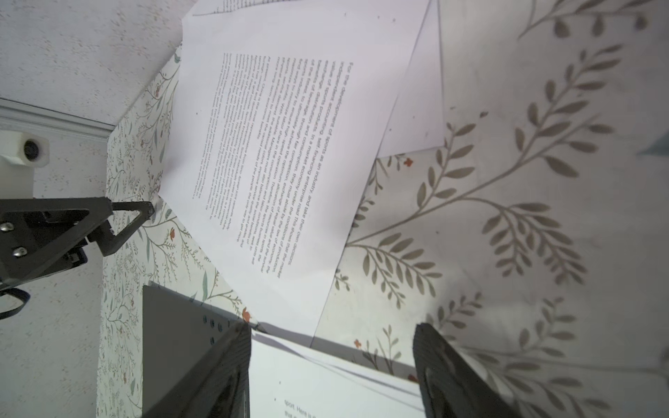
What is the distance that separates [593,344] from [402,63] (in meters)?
0.12

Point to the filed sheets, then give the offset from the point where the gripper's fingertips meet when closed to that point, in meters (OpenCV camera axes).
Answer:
(344, 376), offset (0.007, 0.037, 0.031)

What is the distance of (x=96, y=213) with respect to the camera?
214mm

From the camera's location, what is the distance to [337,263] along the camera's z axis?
5.30 inches

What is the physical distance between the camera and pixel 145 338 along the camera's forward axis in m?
0.33

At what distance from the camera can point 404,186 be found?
0.372 feet

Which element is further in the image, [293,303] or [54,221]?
[54,221]

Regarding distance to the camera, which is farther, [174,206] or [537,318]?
[174,206]

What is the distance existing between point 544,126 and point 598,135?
1.4 centimetres

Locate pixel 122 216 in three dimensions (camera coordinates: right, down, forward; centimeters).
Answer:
(-40.9, 2.3, 45.5)

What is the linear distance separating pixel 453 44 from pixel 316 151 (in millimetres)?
85

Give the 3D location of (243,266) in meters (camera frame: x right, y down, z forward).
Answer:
(-0.074, 0.049, 0.194)

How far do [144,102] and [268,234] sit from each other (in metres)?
0.39

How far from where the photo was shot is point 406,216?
0.367 feet

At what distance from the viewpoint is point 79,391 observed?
1.846 feet

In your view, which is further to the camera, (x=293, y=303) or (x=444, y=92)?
(x=293, y=303)

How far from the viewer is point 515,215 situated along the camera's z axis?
8.7cm

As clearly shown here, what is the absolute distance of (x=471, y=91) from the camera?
0.10 meters
